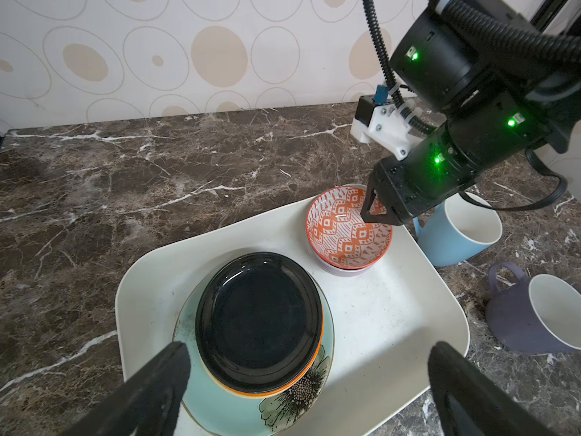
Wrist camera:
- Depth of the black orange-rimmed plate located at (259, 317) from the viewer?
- 311 mm
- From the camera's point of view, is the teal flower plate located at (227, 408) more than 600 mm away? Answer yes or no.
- no
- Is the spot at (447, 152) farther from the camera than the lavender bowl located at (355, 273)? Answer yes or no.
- no
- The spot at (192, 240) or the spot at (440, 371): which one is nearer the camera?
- the spot at (440, 371)
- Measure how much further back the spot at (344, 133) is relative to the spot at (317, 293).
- 235 mm
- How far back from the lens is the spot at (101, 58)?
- 451 mm
